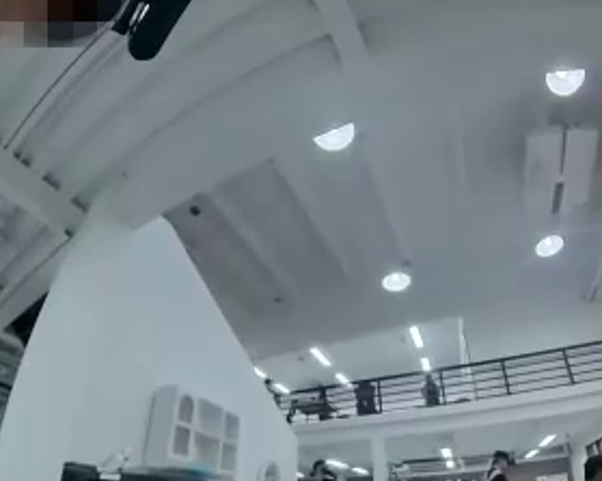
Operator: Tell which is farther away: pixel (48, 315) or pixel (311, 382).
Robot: pixel (311, 382)
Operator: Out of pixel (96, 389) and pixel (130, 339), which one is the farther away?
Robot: pixel (130, 339)
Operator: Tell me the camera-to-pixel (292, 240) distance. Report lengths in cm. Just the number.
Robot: 569
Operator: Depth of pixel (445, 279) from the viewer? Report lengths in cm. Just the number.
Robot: 565
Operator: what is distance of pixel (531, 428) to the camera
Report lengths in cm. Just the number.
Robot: 413
